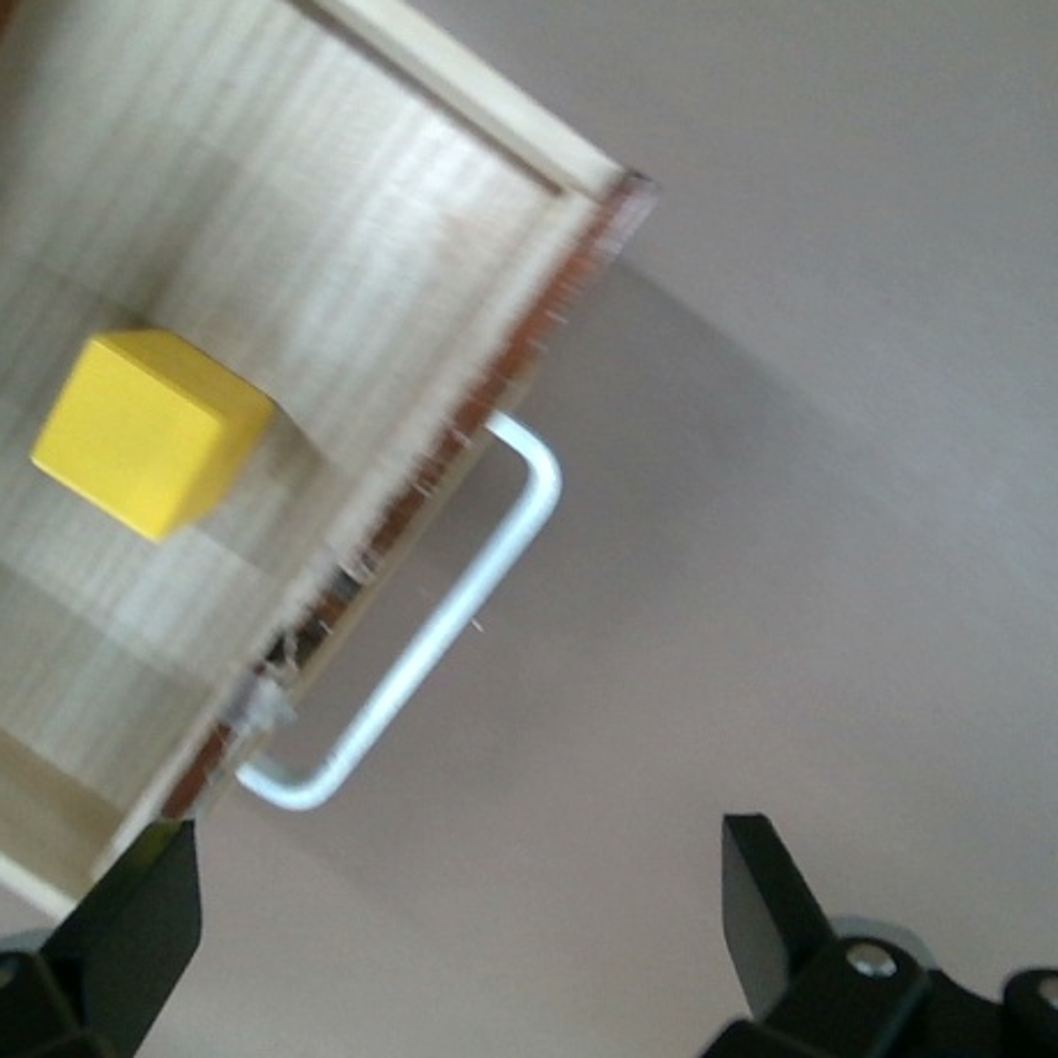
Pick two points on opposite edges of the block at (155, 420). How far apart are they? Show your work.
True size: about 6.4 cm
Edges: (97, 509), (200, 353)
Apparent size = sqrt((200 - 97)^2 + (509 - 353)^2) = 187 px
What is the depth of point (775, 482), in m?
0.42
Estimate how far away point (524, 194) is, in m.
0.30
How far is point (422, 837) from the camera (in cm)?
48.0
